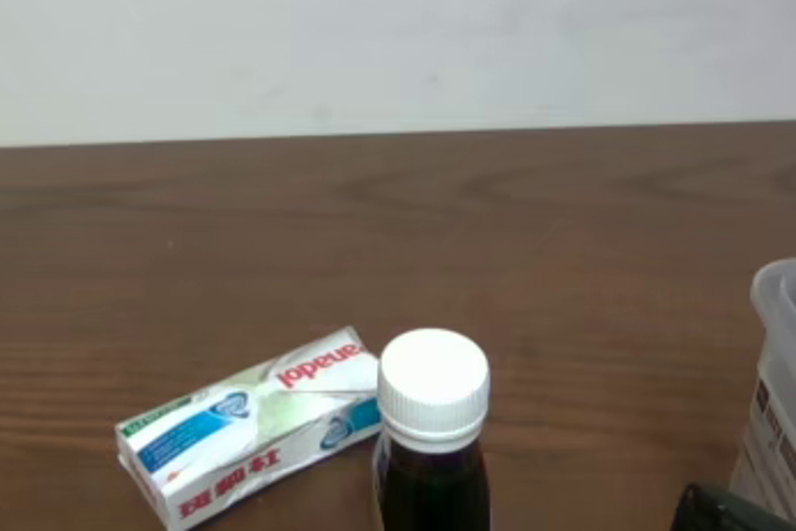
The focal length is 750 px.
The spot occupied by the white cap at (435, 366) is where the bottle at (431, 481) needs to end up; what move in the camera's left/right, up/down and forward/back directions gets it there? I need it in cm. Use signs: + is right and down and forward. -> 0.1, -3.1, -0.3
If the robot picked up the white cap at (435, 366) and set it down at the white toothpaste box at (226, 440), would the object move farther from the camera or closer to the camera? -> farther
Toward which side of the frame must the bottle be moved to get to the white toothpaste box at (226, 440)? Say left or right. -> left
